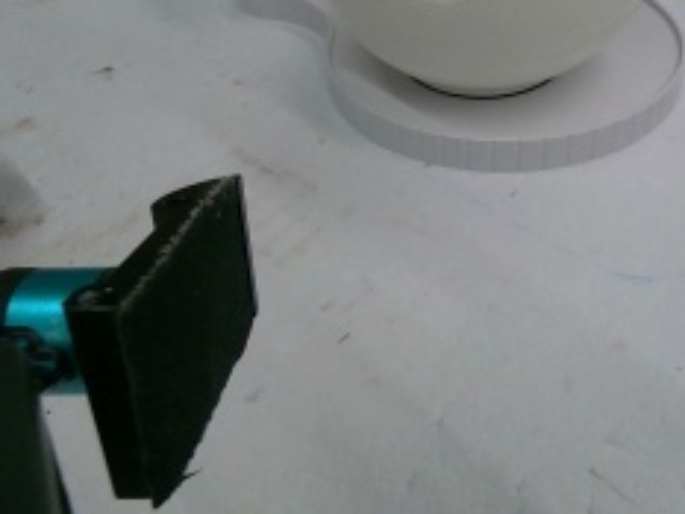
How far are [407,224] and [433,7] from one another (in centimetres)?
7.6

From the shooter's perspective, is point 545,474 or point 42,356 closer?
point 42,356

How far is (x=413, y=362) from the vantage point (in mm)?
193

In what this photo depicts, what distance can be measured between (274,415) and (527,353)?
0.251ft

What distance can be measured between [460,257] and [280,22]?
0.675 feet

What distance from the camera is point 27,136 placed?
311mm

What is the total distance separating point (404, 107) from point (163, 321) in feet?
0.65

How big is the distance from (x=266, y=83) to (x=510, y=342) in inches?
7.37

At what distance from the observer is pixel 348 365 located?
196 millimetres

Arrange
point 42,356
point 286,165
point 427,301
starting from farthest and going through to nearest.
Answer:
1. point 286,165
2. point 427,301
3. point 42,356

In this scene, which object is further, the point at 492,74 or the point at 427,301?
the point at 492,74

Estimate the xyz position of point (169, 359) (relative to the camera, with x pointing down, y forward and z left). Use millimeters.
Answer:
(13, 85, 22)

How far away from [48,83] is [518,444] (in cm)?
29.6

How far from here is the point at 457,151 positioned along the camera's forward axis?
0.25 metres

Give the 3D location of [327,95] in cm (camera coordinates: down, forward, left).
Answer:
(-7.6, 30.2, 0.6)

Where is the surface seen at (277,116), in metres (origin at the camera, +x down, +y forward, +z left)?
(-0.064, 0.295, 0.028)

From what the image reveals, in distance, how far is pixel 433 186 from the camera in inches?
9.71

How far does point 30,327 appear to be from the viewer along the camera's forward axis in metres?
0.09

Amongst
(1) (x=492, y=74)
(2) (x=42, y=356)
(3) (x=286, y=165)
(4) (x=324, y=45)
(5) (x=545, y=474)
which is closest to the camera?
(2) (x=42, y=356)

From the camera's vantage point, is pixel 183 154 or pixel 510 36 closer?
pixel 510 36

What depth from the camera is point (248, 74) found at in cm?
32.4

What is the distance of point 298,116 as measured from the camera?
29.3 centimetres

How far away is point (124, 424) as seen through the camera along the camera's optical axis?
0.08 metres
